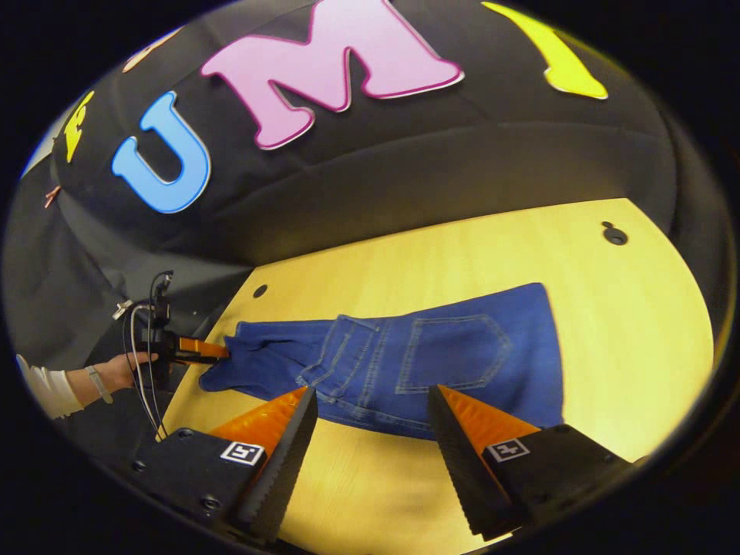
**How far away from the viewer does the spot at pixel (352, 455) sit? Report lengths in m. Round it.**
0.23

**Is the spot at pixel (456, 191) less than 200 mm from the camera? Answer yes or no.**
No.

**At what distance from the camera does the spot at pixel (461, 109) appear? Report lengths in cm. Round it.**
29

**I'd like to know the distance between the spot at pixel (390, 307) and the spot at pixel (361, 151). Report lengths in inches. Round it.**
13

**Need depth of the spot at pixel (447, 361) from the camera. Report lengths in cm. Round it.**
26

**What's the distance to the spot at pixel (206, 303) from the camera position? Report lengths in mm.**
850

